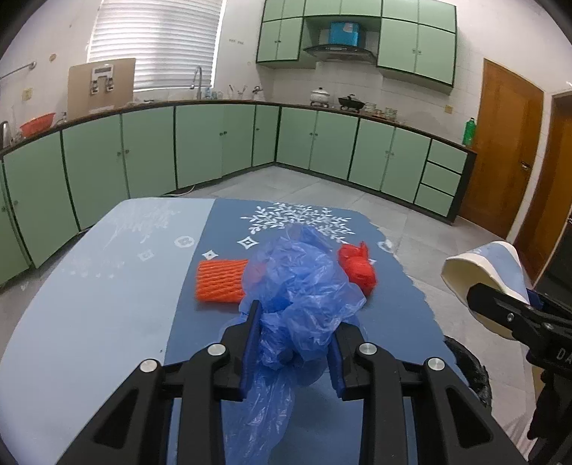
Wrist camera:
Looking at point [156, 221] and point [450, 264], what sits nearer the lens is point [450, 264].
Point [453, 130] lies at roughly 180 centimetres from the camera.
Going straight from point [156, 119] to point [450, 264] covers 174 centimetres.
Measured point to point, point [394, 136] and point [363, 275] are 204 centimetres apart.
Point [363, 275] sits 25 centimetres from the camera.
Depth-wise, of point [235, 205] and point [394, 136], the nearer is point [235, 205].
